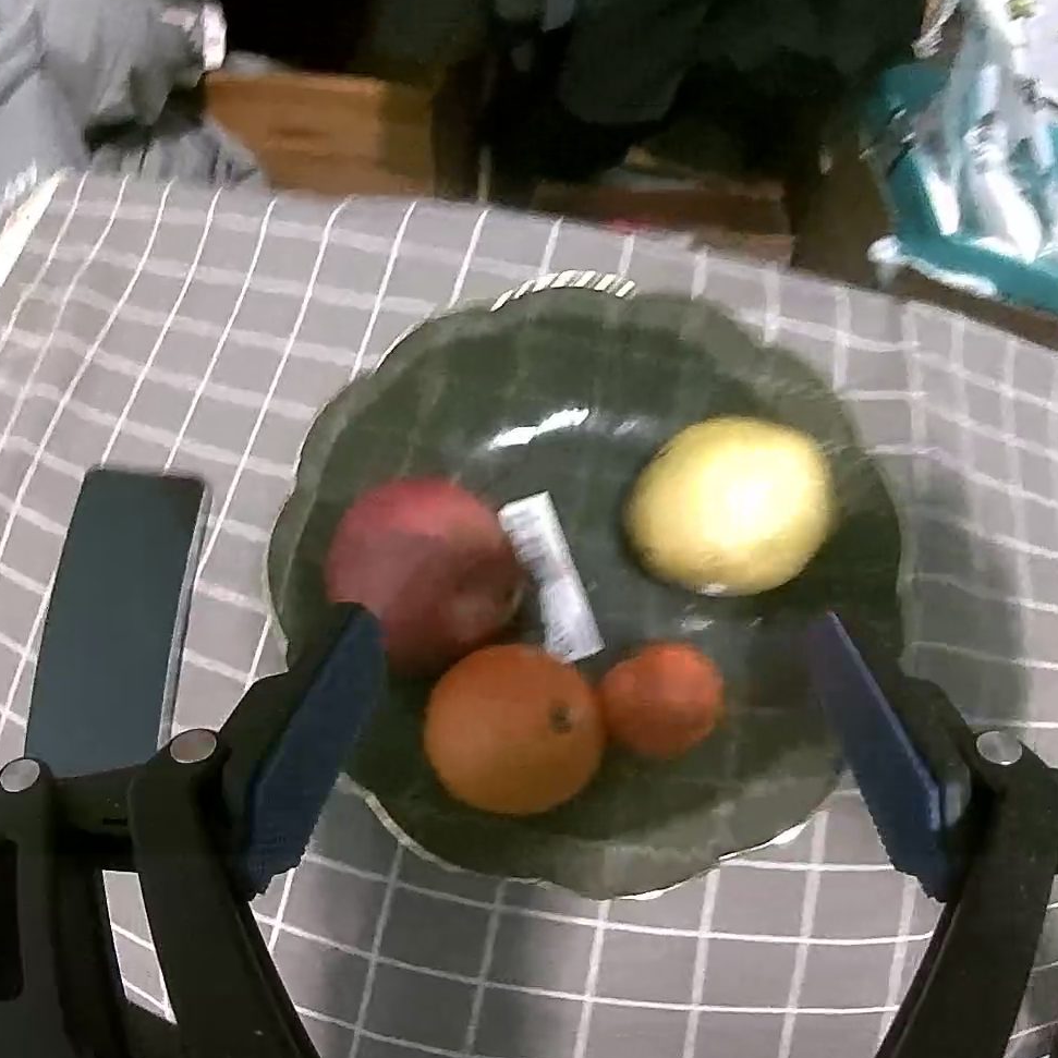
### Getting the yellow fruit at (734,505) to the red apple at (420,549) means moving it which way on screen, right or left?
Left

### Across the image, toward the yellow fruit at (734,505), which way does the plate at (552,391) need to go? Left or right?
Right

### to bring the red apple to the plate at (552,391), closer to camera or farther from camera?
Farther

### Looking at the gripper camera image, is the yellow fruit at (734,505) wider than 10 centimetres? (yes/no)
No

